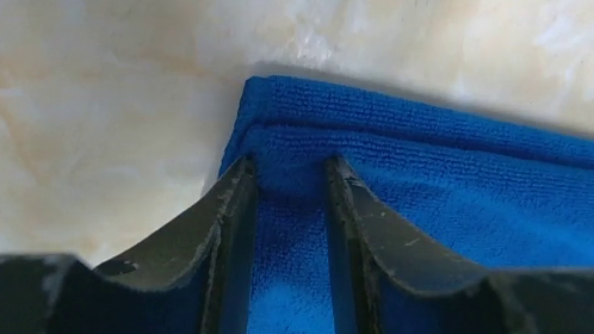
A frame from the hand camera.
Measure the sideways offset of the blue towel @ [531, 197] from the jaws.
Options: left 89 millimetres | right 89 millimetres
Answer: right 89 millimetres
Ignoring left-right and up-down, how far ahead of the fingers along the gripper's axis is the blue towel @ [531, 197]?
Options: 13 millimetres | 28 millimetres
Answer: 13 millimetres
